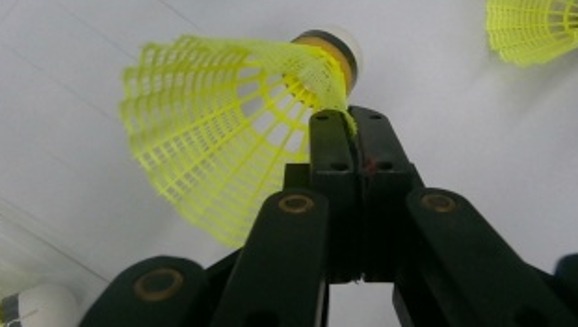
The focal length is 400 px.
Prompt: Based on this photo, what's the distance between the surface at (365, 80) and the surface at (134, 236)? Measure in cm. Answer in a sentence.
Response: The 3D distance between the surface at (365, 80) and the surface at (134, 236) comes to 14.1cm.

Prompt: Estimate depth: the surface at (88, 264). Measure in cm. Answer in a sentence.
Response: The distance between the lens and the surface at (88, 264) is 20.4cm.

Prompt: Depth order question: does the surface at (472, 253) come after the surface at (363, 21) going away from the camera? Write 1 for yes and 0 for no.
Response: 0

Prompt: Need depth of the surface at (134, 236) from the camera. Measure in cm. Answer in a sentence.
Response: The photo places the surface at (134, 236) at a depth of 20.5cm.

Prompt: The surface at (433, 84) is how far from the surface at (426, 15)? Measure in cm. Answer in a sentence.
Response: The distance separating the surface at (426, 15) and the surface at (433, 84) is roughly 3.8cm.

